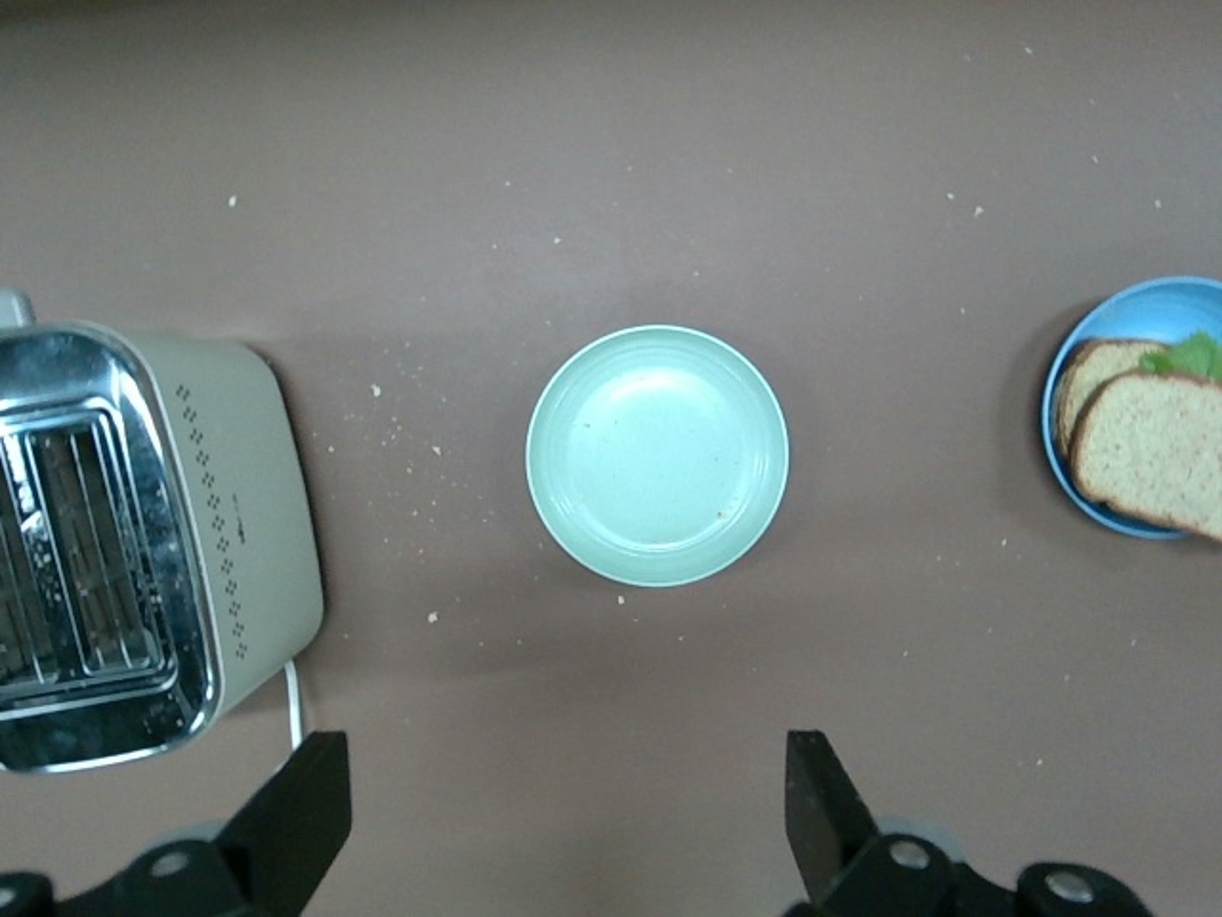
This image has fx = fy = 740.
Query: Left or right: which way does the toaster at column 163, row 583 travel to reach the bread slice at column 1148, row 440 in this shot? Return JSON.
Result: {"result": "right"}
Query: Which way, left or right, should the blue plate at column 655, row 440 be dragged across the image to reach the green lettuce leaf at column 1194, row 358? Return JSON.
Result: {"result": "right"}
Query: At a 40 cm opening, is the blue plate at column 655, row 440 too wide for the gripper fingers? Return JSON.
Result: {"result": false}
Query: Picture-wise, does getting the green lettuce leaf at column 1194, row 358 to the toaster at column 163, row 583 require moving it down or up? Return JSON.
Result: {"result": "down"}
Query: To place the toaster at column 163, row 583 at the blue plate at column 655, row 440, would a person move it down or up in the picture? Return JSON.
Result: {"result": "up"}
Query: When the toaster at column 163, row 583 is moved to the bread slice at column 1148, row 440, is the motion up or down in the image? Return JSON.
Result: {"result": "up"}
